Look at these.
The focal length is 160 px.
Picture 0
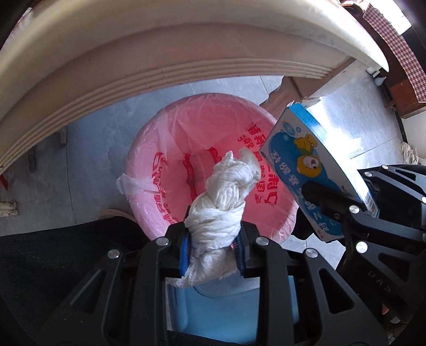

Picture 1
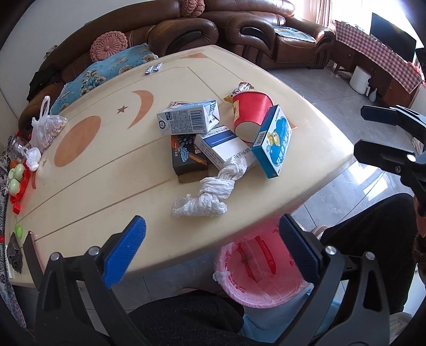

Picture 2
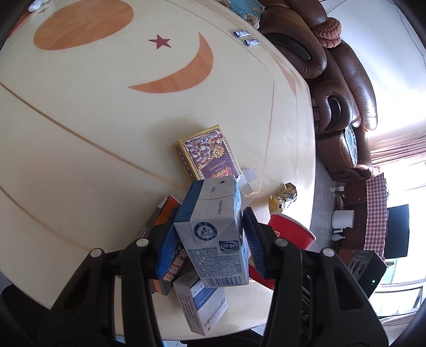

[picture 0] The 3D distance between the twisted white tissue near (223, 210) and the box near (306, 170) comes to 7.1 centimetres.
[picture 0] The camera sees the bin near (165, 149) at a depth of 28.0 centimetres.
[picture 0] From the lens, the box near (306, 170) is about 11.0 centimetres away.
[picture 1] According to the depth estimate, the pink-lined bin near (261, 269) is 53.7 centimetres from the camera.
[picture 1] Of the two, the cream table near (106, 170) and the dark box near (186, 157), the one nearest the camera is the dark box.
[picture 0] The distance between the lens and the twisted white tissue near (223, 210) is 9.1 centimetres.
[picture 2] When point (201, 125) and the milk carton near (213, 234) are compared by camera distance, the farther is point (201, 125).
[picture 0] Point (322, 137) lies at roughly 9.2 centimetres from the camera.
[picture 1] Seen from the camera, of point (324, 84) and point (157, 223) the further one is point (324, 84).
